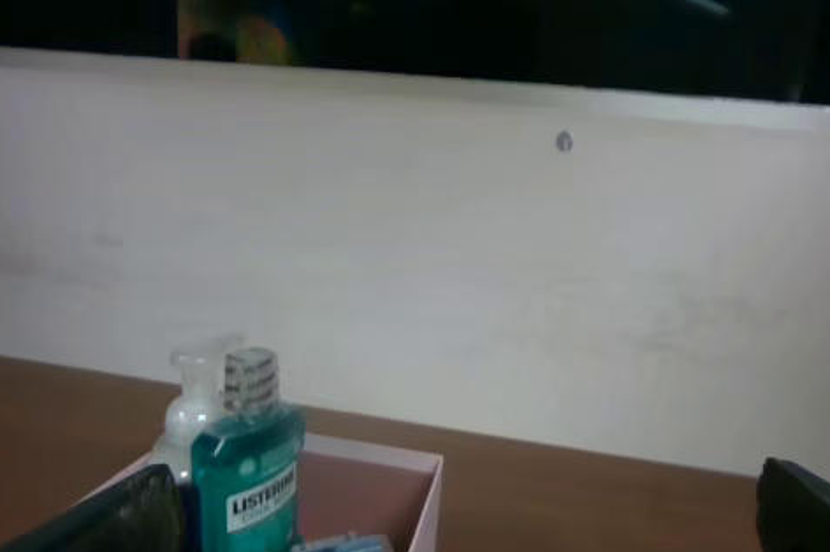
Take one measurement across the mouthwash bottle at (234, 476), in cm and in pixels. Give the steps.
Actual size ≈ 6.6 cm
Endpoints: (194, 476), (296, 476)
Size in the image = 296 - 194 = 102 px
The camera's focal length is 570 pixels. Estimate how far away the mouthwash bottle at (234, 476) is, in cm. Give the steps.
Depth = focal length × actual size / size in the image = 570 × 6.6 / 102 = 36.9 cm
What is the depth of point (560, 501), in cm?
54.4
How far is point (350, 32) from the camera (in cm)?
62.9
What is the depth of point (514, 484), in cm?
56.5
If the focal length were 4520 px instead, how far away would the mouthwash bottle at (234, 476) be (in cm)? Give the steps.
Depth = focal length × actual size / size in the image = 4520 × 6.6 / 102 = 292.5 cm
